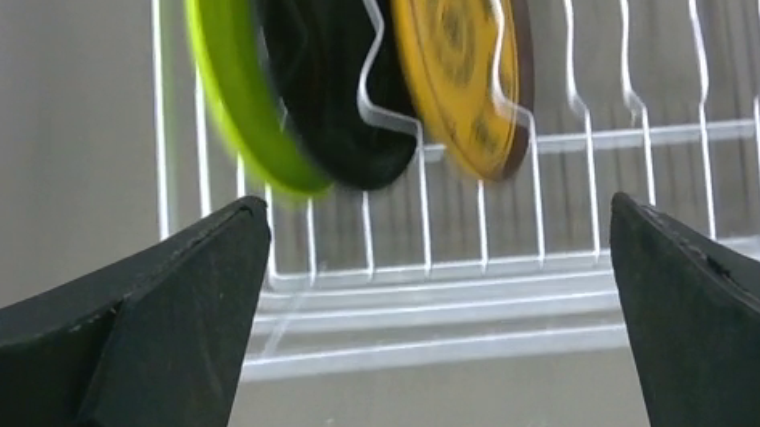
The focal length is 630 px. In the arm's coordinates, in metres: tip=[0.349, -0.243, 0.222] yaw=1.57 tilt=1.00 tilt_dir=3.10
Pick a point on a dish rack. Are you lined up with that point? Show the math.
Dish rack: at (683, 127)
Where the gripper would land if lowered vertically: (422, 209)
Error right in the image ~ 0.147 m
Error up in the image ~ 0.045 m
Image right, in the arm's axes = (cos(yaw), sin(yaw)) = (cos(1.57), sin(1.57)) = (0.001, 1.000)
Image up, in the arm's axes = (-sin(yaw), cos(yaw)) = (-1.000, 0.001)
Move = error right * image right + error up * image up = 0.147 * (0.001, 1.000) + 0.045 * (-1.000, 0.001) = (-0.045, 0.147) m
New position = tip + move = (0.349, -0.243) + (-0.045, 0.147) = (0.304, -0.096) m
Length of the move = sqrt((-0.045)**2 + 0.147**2) = 0.154 m
Lined up (within 0.02 m)? 0.154 >= 0.02, so no
